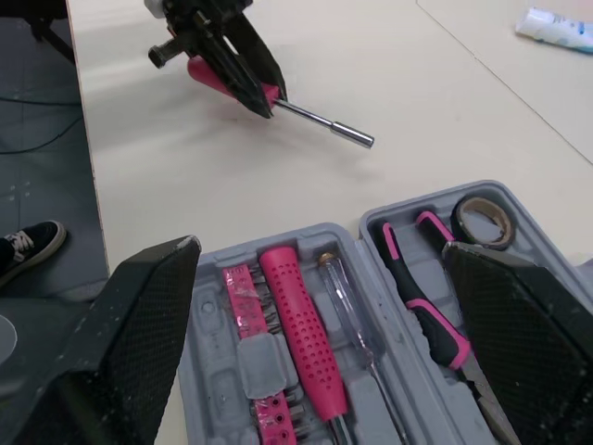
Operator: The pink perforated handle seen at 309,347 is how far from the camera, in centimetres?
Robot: 20
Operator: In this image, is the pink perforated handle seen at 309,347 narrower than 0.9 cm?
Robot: no
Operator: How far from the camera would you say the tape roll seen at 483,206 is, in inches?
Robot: 10
